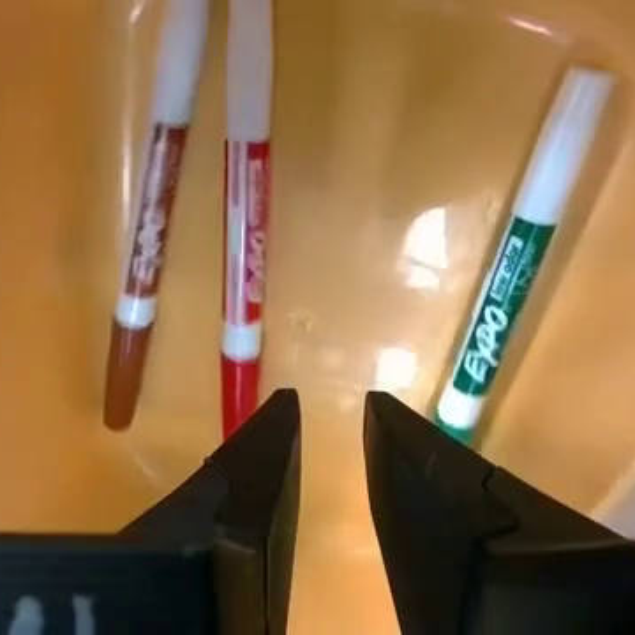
[request] The red marker at column 242, row 239, relative to the gripper: left side or right side?
[reply] It's left for the red marker at column 242, row 239.
[request] Distance from the jaw tips to the green marker at column 572, row 122 along the approach axis?
[reply] 0.9 inches in the pointing direction.
[request] In this wrist-cam shot, is the green marker at column 572, row 122 on the left or the right side of the fingers?
[reply] My answer: right.
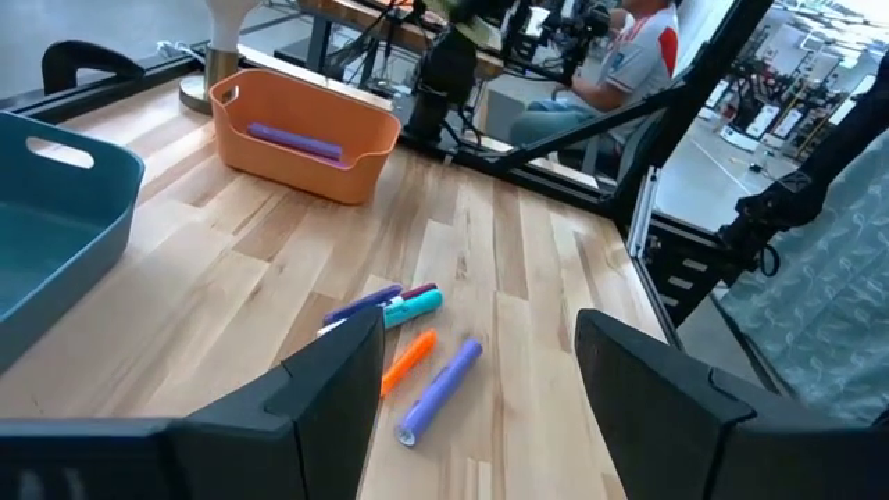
[request] The blue bin at column 65, row 202, relative to the gripper: left side or right side?
[reply] It's left for the blue bin at column 65, row 202.
[request] Distance from the jaw tips to the blue bin at column 65, row 202 along the approach axis?
[reply] 10.2 inches in the pointing direction.
[request] In this wrist-cam shot, is the purple marker at column 439, row 390 on the left or the right side of the fingers?
[reply] My answer: left.
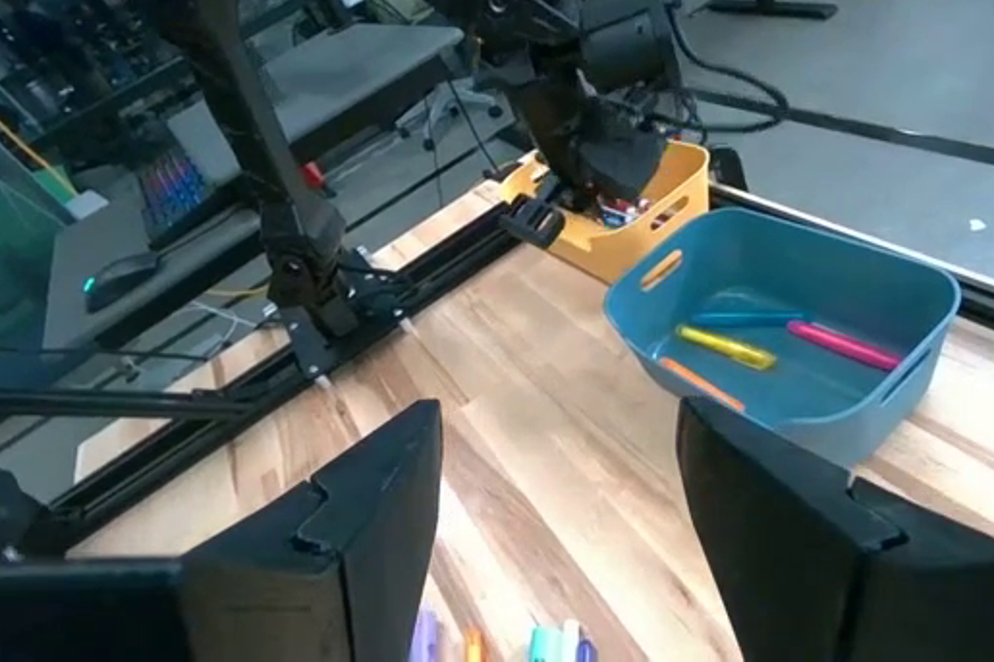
[request] Distance from the jaw tips to the teal marker at column 549, row 635 along the approach axis?
[reply] 7.3 inches in the pointing direction.
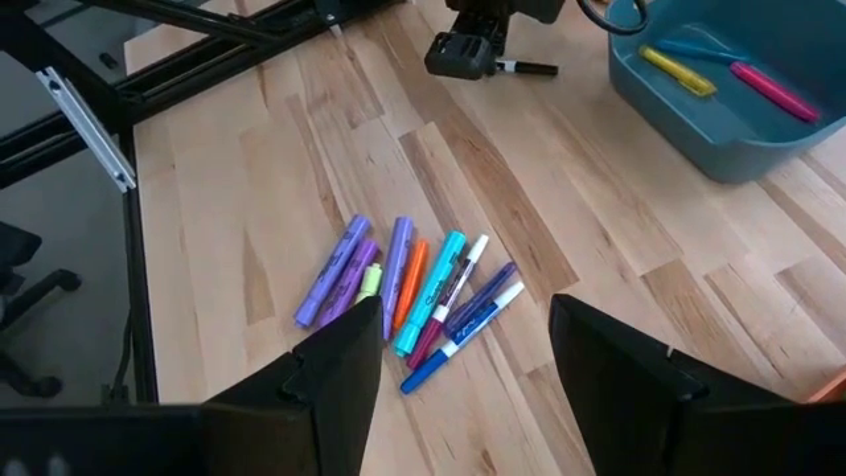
[request] Distance from the jaw tips to the yellow marker at column 701, row 86 along the approach axis?
[reply] 13.5 inches in the pointing direction.
